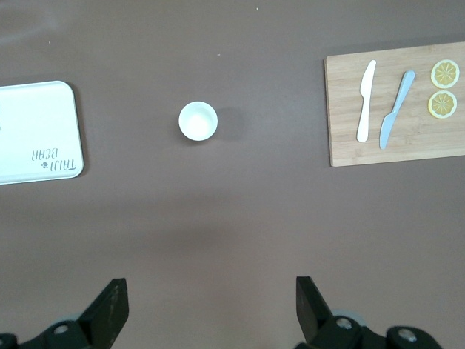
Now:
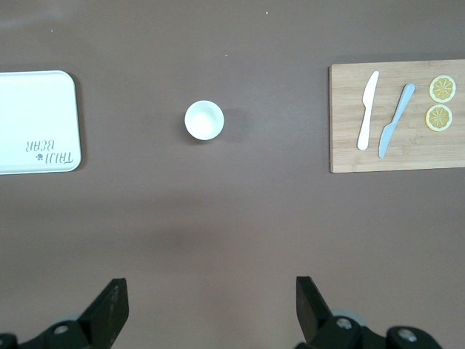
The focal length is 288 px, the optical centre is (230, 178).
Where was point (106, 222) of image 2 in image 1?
[111, 226]
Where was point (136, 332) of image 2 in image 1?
[145, 332]
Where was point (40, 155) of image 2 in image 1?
[45, 164]
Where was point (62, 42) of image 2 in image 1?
[59, 53]
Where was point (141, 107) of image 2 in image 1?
[138, 112]
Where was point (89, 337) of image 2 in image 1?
on the gripper
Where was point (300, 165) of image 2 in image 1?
[300, 161]
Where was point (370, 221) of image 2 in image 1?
[375, 214]
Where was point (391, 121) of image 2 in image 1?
[391, 111]
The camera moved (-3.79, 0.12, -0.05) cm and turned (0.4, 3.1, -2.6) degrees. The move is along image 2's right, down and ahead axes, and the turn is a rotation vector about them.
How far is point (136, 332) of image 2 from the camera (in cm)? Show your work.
Match in image 1: (145, 332)
Lens distortion: small
Corrected for the turn = (145, 332) rotated by (-0.4, -3.1, 2.6) degrees = (120, 333)
Shift in x = 120 - 136 = -16 px
Pixels from centre = 120 - 230 = -110 px
Depth = (focal length * move right - pixels from centre * move ahead) / shift = (288 * (-3.79) - (-110) * (-0.05)) / (-16) = (-1091.52 - 5.5) / (-16) = -1097.02 / (-16) = 68.6 cm
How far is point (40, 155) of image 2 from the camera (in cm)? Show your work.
Match in image 1: (45, 164)
Lens distortion: small
Corrected for the turn = (45, 164) rotated by (-0.4, -3.1, 2.6) degrees = (23, 156)
Shift in x = 23 - 40 = -17 px
Pixels from centre = 23 - 230 = -207 px
Depth = (focal length * move right - pixels from centre * move ahead) / shift = (288 * (-3.79) - (-207) * (-0.05)) / (-17) = (-1091.52 - 10.35) / (-17) = -1101.87 / (-17) = 64.8 cm
